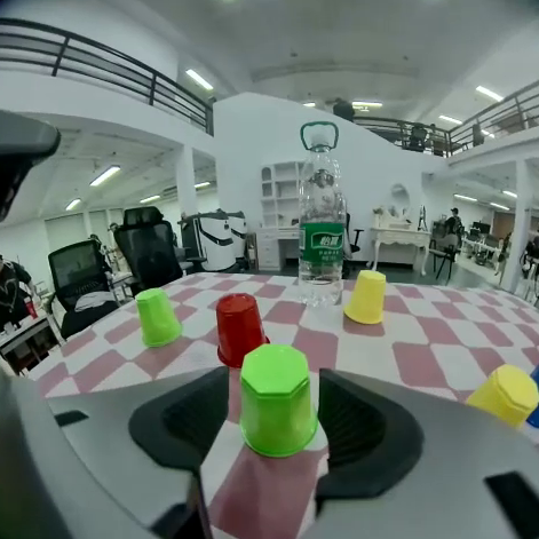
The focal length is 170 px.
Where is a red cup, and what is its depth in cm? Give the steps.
Pixel: (240, 327)
Edge pixels: (217, 332), (262, 329)
Size in the image = √((262 − 217)² + (332 − 329)²) = 45 px
Real size ≈ 5.3 cm
Depth = focal length × real size / size in the image = 170 × 5.3 / 45 = 20.0 cm
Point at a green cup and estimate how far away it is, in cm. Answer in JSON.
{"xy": [279, 399], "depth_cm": 8.7}
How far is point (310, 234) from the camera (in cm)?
29.2
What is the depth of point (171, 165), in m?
3.27
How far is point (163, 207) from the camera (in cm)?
539.0
